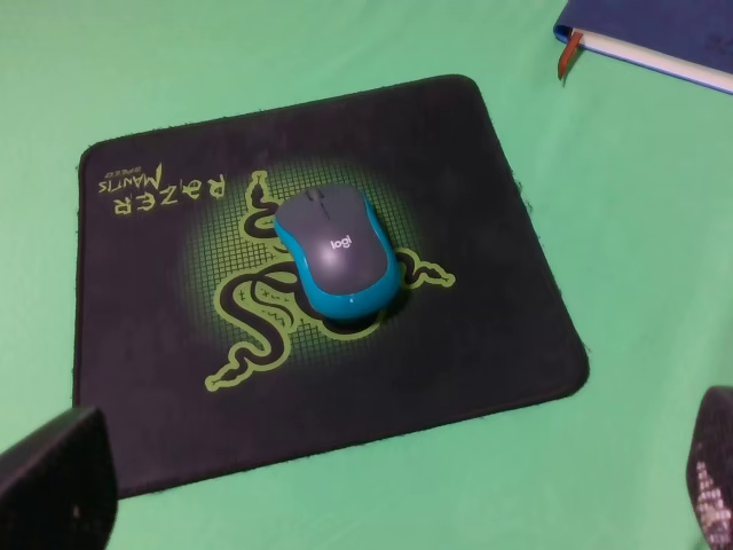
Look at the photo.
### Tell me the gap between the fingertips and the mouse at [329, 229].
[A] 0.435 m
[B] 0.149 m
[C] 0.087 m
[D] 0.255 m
D

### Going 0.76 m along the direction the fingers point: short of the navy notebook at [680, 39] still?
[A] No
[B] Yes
A

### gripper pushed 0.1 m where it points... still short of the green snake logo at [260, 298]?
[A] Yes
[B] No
A

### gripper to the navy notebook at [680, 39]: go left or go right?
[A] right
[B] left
A

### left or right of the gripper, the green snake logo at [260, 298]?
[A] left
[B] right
A

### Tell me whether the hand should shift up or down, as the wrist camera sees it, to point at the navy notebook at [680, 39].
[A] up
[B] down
A

